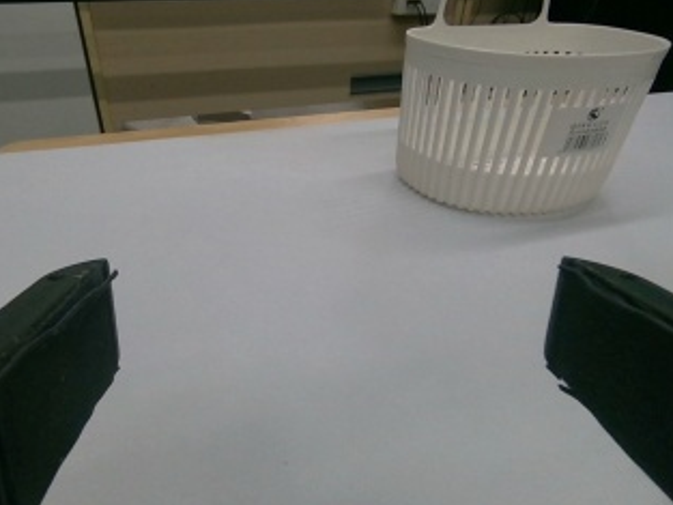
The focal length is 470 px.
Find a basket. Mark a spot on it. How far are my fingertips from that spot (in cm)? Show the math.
Where the fingertips would meet: at (320, 280), depth ≈ 11.4 cm
Basket: at (525, 93), depth ≈ 25.8 cm
Ahead = object depth - fingertip depth = 25.8 - 11.4 = 14.4 cm
Right of the fingertips ≈ 12.7 cm
Down from the fingertips ≈ -9.4 cm
Distance = √(ahead² + right² + down²) = √(14.4² + 12.7² + (-9.4)²) = 21.4 cm
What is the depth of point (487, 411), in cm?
17.8
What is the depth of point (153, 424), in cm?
17.2
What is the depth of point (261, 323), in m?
0.219
